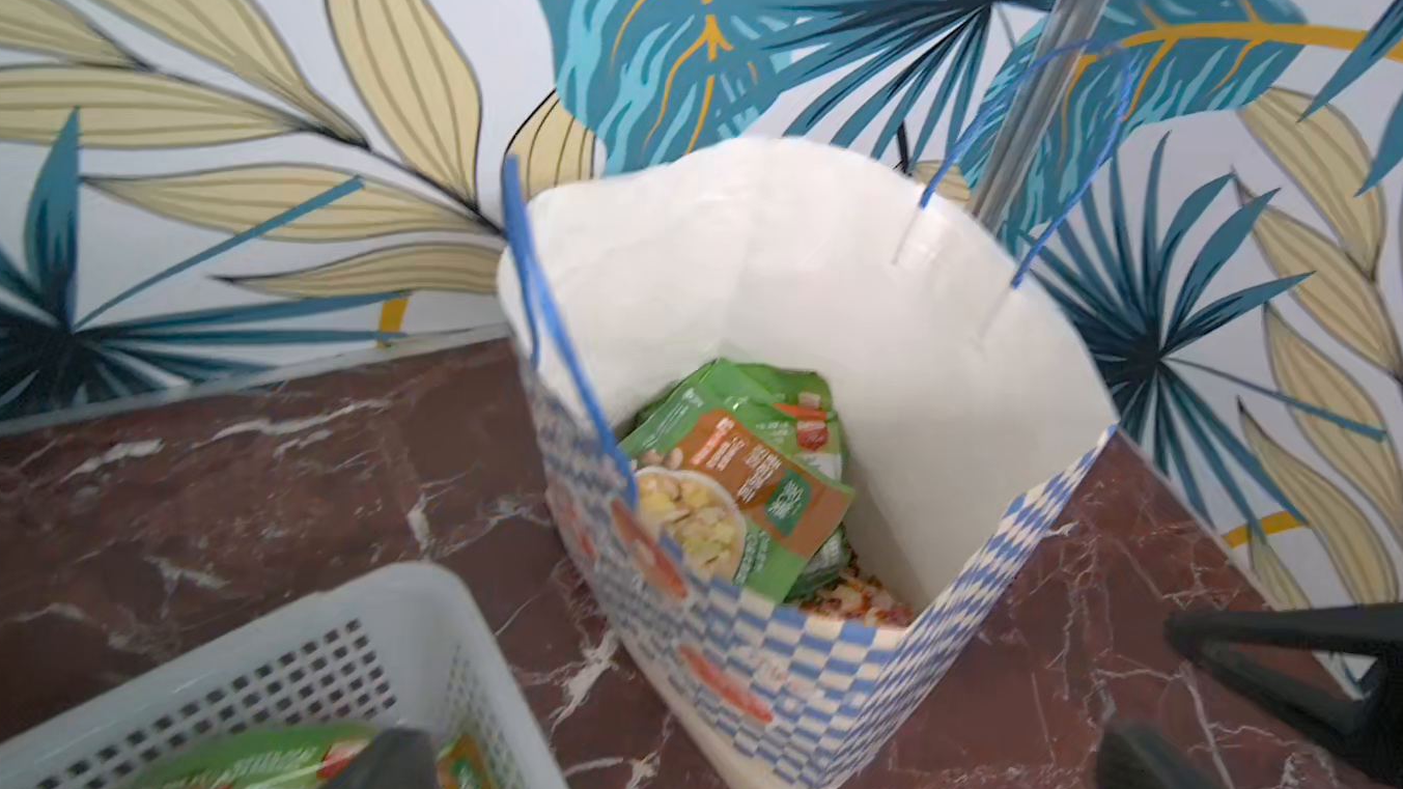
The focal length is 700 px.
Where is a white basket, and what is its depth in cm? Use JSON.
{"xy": [415, 653], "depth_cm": 40.1}
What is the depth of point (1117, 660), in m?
0.552
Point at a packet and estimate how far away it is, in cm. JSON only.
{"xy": [733, 494], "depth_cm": 47.7}
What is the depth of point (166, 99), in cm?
43.7
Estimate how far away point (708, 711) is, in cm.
35.3
